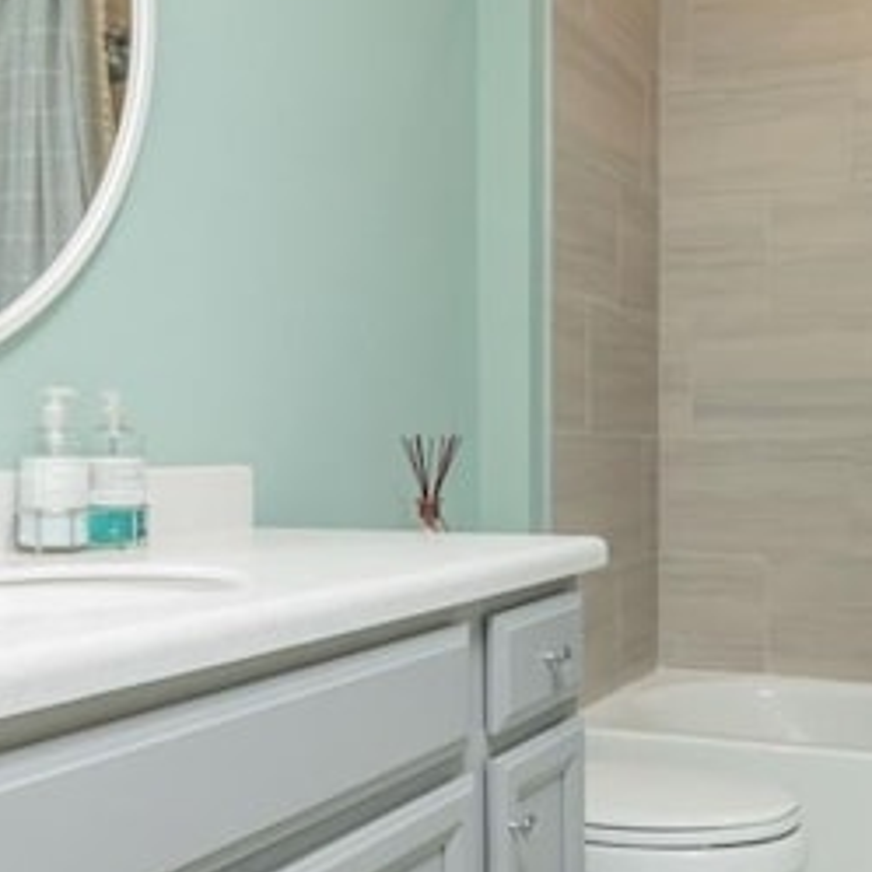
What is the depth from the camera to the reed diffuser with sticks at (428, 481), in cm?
217.6
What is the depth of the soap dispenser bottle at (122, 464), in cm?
139.3
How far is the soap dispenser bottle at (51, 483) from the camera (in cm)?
132.8
